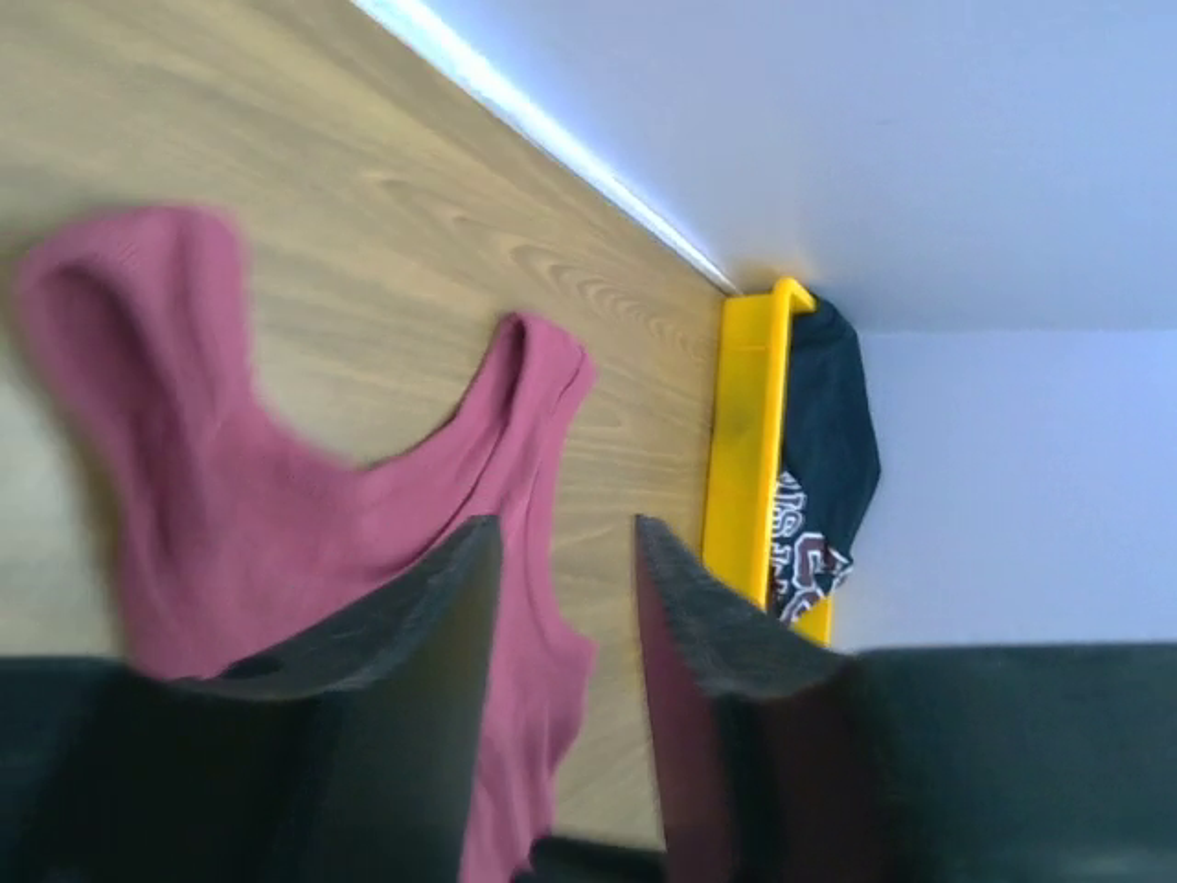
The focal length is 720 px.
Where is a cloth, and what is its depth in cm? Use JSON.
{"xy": [828, 479], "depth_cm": 70.6}
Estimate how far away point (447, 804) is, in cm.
9.4
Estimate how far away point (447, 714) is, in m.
0.094
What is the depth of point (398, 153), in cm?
32.0
